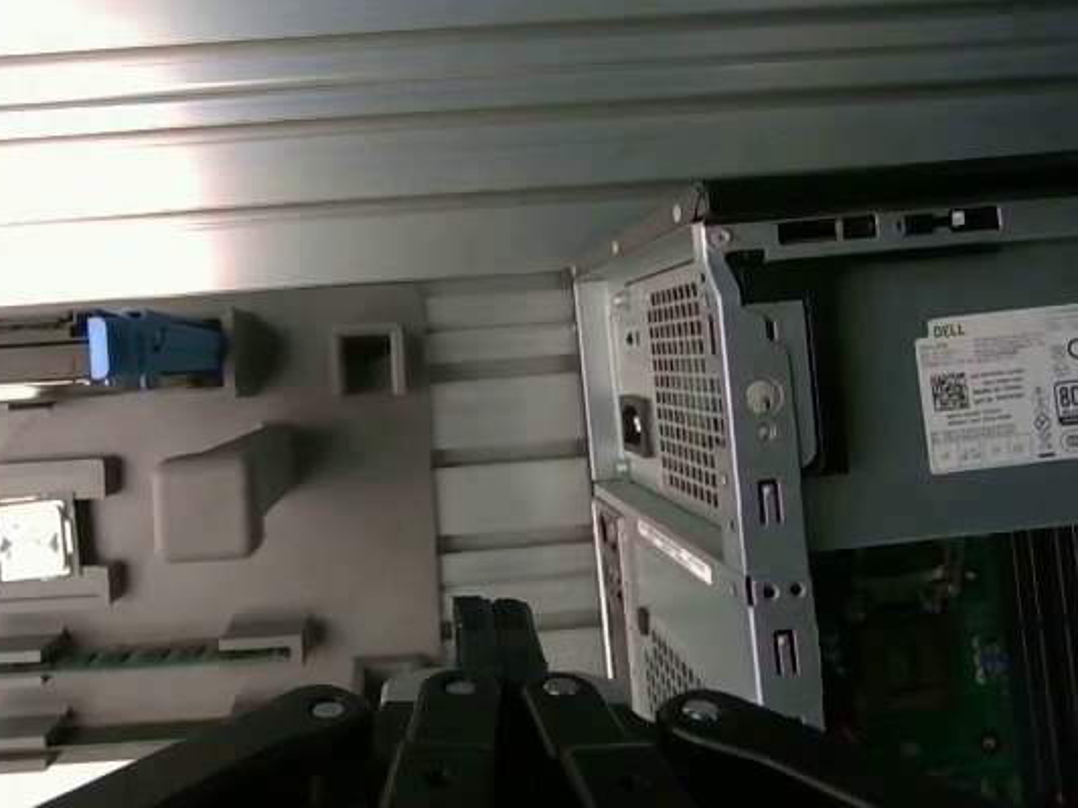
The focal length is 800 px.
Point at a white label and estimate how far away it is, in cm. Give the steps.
Location: (999, 371)
Edges: (995, 315), (1011, 463)
Size in the image = √((1011 - 995)² + (463 - 315)²) = 149 px
Actual size ≈ 4.1 cm
Distance from the camera = focal length × actual size / size in the image = 800 × 4.1 / 149 = 22.0 cm
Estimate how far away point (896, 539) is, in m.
0.217
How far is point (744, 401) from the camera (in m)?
0.203
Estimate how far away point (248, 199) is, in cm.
37.4
